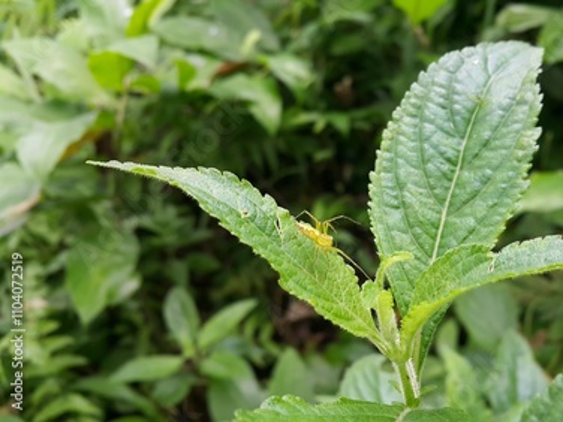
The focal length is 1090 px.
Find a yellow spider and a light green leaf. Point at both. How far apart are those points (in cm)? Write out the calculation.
Yellow spider: pixel (324, 235), depth ≈ 22.6 cm
Light green leaf: pixel (274, 243), depth ≈ 21.7 cm
Gap across the image ≈ 1.0 cm
Depth gap = 22.6 − 21.7 = 0.9 cm
Total distance = √(gap across the image² + depth gap²) = √(1.0² + 0.9²) = 1.3 cm
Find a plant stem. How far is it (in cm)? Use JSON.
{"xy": [409, 382], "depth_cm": 22.5}
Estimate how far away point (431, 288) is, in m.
0.212
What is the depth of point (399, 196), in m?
0.239
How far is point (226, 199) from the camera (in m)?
0.213
